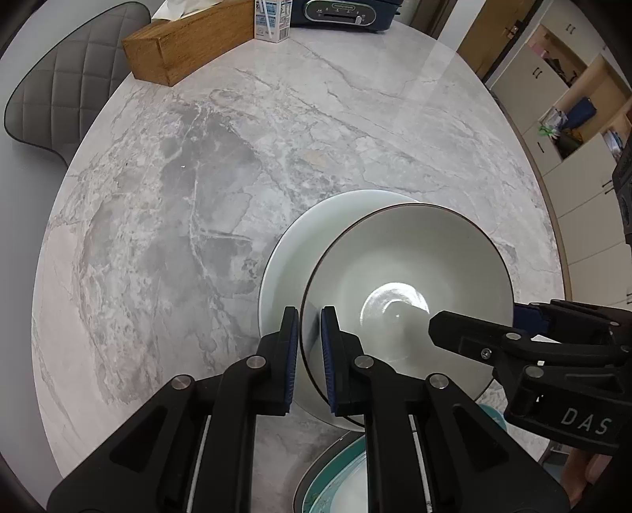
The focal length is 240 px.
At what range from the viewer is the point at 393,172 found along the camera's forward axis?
0.275m

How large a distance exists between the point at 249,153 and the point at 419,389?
0.272 m

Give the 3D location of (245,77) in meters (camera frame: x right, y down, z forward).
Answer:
(-0.102, -0.279, 0.302)

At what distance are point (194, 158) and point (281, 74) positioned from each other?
20.9cm

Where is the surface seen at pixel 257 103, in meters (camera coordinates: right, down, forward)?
(-0.072, -0.209, 0.285)

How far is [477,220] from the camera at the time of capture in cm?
27.5

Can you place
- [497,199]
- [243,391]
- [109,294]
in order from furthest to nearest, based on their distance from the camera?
[497,199], [109,294], [243,391]

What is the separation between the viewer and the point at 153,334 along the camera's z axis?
0.618ft

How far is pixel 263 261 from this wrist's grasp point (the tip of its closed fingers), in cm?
10.6

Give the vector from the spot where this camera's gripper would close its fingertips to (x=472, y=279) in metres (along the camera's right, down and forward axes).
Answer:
(0.115, -0.017, 0.013)

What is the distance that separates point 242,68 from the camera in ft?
1.020

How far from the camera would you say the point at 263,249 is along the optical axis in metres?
0.227

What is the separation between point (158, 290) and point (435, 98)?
1.765 ft

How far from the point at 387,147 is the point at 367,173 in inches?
2.38

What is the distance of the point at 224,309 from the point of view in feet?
0.677

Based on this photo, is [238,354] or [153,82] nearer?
[238,354]

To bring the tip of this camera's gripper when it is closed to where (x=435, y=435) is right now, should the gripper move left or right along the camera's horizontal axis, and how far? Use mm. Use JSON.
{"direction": "right", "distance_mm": 36}

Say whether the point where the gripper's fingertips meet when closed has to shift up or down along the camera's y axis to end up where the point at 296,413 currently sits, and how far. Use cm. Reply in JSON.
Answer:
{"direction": "down", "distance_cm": 11.0}

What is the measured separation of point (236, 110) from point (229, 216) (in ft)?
0.538

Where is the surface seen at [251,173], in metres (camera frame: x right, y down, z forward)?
(-0.062, -0.088, 0.250)

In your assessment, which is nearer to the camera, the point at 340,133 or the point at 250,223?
the point at 250,223

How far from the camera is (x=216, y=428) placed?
47 mm

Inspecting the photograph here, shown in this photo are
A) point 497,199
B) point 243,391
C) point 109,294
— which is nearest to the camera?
point 243,391

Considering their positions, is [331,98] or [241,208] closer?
[241,208]

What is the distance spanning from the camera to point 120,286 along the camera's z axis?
0.195 m

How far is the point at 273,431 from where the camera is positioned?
0.178 m

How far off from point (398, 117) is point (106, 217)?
424mm
